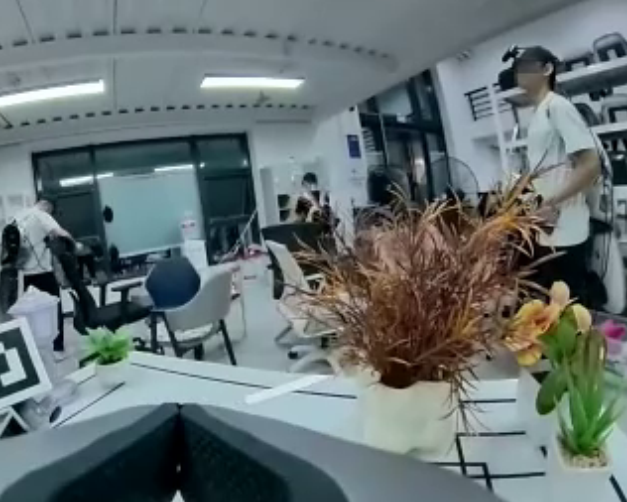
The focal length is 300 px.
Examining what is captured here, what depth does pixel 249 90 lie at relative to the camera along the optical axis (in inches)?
149.37

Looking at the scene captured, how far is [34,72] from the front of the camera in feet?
5.81

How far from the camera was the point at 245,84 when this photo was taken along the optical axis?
2.87 meters

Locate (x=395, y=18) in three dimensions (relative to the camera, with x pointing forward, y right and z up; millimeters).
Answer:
(2777, 991, 2234)

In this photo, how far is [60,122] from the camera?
9.395 feet

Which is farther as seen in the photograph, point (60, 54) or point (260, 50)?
point (260, 50)

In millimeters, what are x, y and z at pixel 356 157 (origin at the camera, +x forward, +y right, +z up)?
(5266, 762, 1544)

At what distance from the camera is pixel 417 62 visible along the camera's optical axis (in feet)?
11.37

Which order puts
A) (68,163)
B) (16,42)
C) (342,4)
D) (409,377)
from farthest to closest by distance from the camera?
(68,163)
(342,4)
(16,42)
(409,377)

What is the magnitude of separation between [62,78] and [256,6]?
204.5cm

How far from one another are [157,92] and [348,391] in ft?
13.04

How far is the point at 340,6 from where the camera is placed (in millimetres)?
2443

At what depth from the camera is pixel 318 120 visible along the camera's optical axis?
15.666ft

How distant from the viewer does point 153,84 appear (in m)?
2.94

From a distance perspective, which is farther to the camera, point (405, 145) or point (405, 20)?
point (405, 145)

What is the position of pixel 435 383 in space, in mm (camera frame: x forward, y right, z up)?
(257, 109, -108)

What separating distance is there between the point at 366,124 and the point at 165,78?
3.37 m

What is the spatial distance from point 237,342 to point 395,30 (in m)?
3.48

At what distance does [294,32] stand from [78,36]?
201.5 centimetres

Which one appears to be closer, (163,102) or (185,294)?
(185,294)

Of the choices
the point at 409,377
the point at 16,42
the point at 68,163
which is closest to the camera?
the point at 409,377

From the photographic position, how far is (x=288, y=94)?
4.15 meters

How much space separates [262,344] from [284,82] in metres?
2.64
